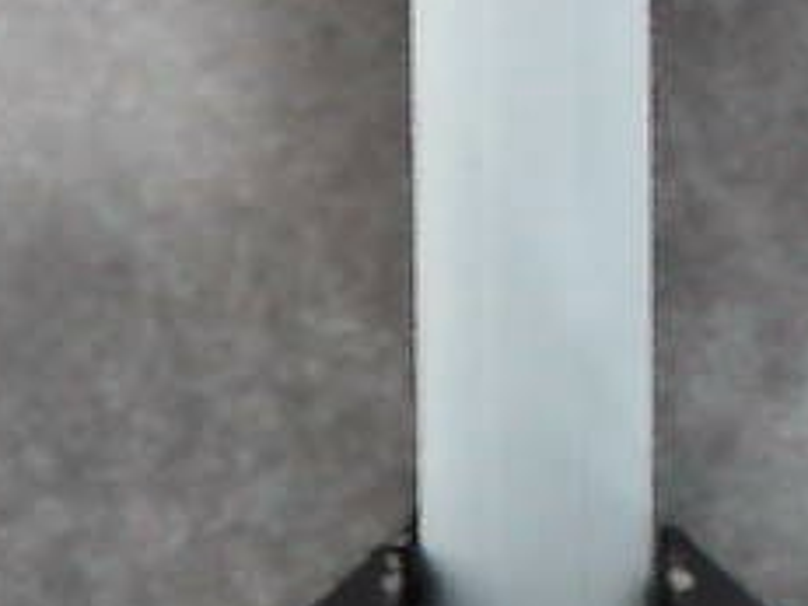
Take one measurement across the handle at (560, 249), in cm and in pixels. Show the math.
Real size ≈ 1.7 cm
Edge pixels: (413, 251), (651, 248)
Size in the image = √((651 - 413)² + (251 - 248)²) = 238 px
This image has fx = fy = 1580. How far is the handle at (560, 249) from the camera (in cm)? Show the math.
Depth = focal length · real size / size in the image = 1580 · 1.7 / 238 = 11.3 cm
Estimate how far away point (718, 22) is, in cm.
13.9
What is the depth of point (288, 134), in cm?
13.5
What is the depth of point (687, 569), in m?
0.121
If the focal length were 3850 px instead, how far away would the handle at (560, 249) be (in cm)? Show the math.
Depth = focal length · real size / size in the image = 3850 · 1.7 / 238 = 27.5 cm
